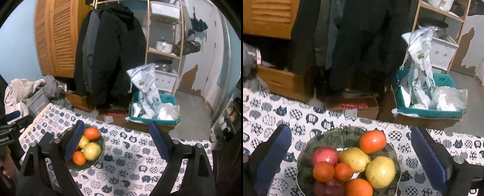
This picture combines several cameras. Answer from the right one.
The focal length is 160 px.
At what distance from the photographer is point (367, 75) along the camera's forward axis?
74.5 centimetres

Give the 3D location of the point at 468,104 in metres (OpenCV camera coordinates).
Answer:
(1.018, 0.090, 1.328)

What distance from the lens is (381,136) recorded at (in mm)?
378

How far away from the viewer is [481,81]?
1652 mm

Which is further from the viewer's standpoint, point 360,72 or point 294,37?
point 360,72

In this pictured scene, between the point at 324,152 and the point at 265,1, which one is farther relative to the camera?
the point at 265,1

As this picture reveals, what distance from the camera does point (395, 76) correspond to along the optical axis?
2.408 ft

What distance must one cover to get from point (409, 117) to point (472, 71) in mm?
1669

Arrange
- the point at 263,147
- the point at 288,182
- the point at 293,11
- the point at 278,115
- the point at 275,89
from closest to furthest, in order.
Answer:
1. the point at 263,147
2. the point at 288,182
3. the point at 278,115
4. the point at 293,11
5. the point at 275,89

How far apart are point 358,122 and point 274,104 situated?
271 mm

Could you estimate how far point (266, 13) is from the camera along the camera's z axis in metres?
0.580

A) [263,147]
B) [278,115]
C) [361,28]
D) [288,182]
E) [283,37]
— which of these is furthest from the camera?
[283,37]

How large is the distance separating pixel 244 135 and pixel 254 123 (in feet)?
0.176

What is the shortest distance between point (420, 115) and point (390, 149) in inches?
11.76

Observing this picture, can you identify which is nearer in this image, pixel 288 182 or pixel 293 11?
pixel 288 182

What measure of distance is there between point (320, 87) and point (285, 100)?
477 millimetres

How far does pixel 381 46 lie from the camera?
661mm

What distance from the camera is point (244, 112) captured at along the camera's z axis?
40.4cm

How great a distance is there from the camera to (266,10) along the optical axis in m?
0.570

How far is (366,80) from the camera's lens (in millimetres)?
979

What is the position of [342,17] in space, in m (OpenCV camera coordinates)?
(-0.069, -0.277, 0.504)

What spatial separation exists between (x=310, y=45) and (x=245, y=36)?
523mm

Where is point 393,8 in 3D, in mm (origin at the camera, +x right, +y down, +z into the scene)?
(121, -336, 542)
